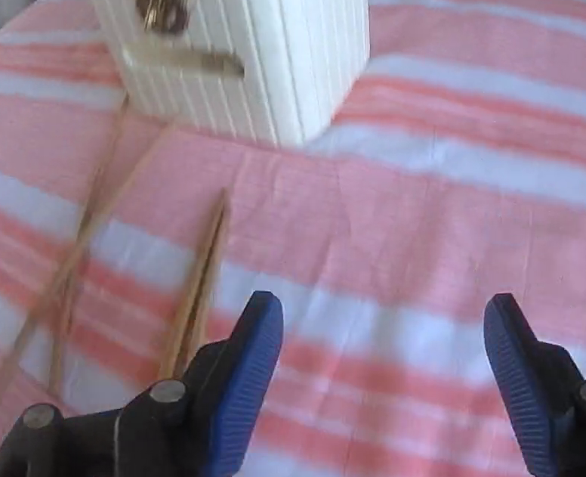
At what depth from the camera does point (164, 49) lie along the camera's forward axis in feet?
0.826

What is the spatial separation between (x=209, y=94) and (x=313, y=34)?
0.075 metres

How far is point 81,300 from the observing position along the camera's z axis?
0.238 meters

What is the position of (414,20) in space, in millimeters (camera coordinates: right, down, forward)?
(96, -179, 341)

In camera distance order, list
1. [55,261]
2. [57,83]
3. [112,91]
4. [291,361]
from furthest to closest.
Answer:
[57,83]
[112,91]
[55,261]
[291,361]

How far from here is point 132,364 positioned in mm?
212

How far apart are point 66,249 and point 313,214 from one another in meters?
0.153

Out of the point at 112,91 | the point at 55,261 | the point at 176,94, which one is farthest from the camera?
the point at 112,91

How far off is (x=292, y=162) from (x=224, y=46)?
0.259 feet

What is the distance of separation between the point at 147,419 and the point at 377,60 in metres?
0.300

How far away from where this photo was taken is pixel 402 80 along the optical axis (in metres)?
0.296

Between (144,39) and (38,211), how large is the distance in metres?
0.134

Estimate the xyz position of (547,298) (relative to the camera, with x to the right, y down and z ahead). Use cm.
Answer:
(11.7, 3.1, 19.2)

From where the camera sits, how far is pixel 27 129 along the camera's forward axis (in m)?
0.343

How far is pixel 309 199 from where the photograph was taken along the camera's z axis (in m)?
0.253

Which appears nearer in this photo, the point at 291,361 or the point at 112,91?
the point at 291,361

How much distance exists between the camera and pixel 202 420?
76 millimetres

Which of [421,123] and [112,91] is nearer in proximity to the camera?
[421,123]

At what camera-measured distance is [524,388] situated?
0.080 metres

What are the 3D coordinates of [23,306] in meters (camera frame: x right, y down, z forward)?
(-0.161, 0.044, 0.241)

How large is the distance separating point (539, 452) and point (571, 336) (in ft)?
0.448

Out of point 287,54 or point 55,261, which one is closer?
point 287,54

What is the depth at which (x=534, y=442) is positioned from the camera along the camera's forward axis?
0.239ft
